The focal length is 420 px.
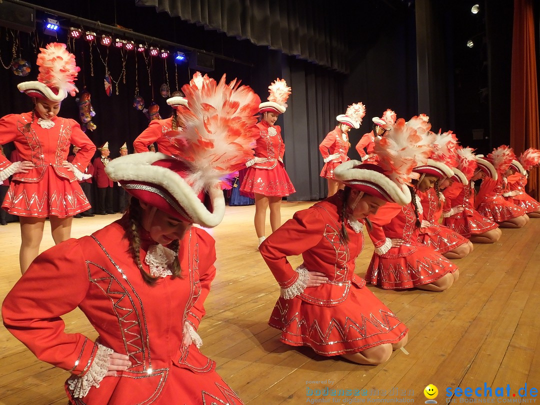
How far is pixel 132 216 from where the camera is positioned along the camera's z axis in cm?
116

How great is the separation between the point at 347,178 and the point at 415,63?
373 inches

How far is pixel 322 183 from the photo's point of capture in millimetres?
10508

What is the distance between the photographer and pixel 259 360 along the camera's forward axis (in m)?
1.95

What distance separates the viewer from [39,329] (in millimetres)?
1050

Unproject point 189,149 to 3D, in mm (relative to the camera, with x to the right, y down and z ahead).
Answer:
(-201, -134, 1058)

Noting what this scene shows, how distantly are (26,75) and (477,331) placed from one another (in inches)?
285

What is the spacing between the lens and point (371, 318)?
1928 mm

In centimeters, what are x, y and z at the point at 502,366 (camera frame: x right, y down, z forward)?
(101, 71, 183)

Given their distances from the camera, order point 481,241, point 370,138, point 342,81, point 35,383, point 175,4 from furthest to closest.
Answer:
point 342,81
point 370,138
point 175,4
point 481,241
point 35,383

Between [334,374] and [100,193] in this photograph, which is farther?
[100,193]

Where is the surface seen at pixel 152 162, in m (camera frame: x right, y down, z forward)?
(-0.31, -0.10, 1.10)

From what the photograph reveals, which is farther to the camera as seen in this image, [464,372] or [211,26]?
[211,26]

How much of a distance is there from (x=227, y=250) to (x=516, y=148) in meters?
6.70

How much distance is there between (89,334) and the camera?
2.25m

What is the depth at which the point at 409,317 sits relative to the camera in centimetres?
246

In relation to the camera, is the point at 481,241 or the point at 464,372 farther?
the point at 481,241

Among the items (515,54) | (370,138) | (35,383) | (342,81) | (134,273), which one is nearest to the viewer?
(134,273)

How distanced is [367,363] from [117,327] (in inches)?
46.0

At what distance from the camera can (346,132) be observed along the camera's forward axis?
256 inches

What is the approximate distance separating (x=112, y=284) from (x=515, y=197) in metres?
6.24

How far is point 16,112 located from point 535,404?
773 centimetres

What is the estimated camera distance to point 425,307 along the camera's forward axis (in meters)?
2.62
